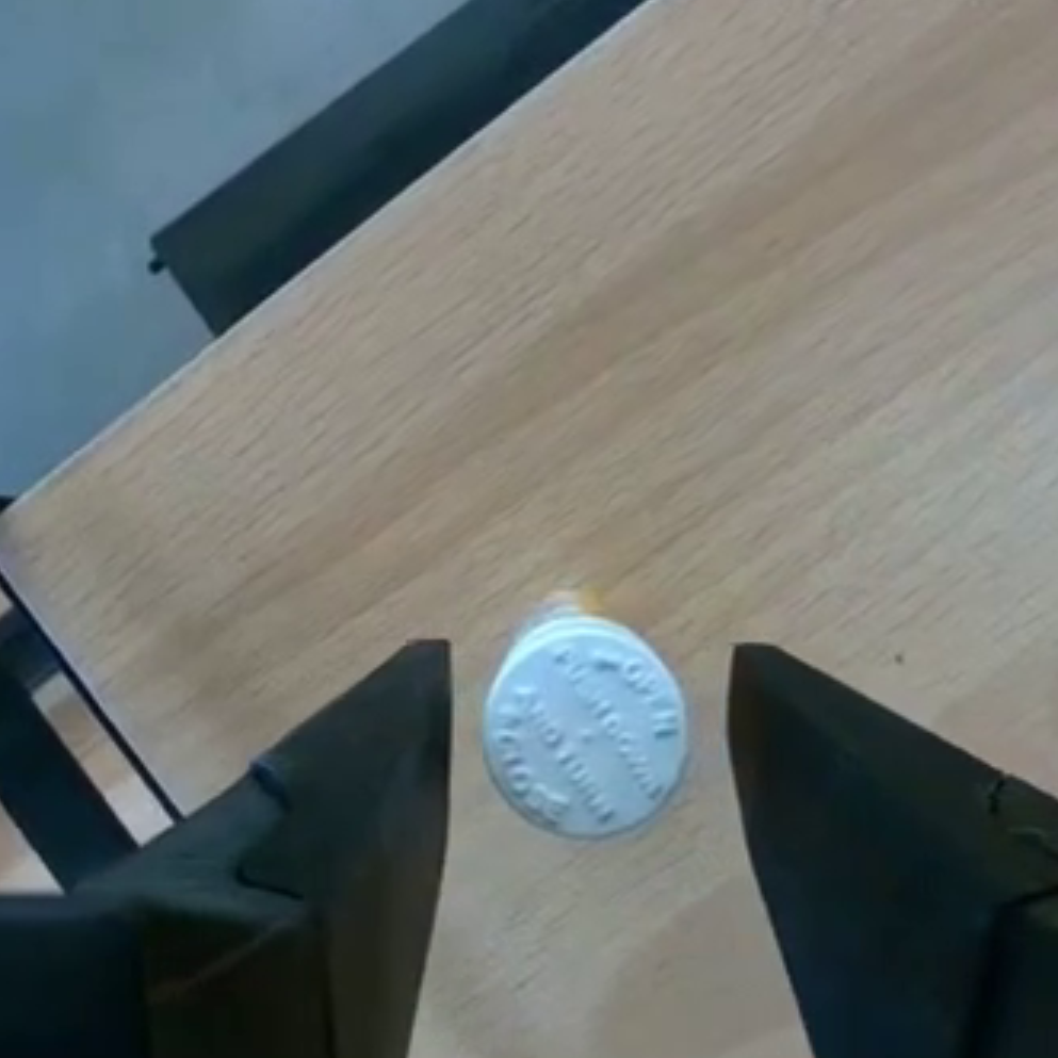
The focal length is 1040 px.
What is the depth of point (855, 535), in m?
0.159
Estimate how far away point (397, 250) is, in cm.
16.4
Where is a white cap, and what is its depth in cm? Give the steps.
Pixel: (583, 723)
Edges: (541, 822), (635, 633)
Apparent size = sqrt((635 - 541)**2 + (822 - 633)**2) = 211 px
Actual size ~ 1.8 cm
Distance = focal length * actual size / apparent size = 1040 * 1.8 / 211 = 8.9 cm
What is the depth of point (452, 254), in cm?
16.3
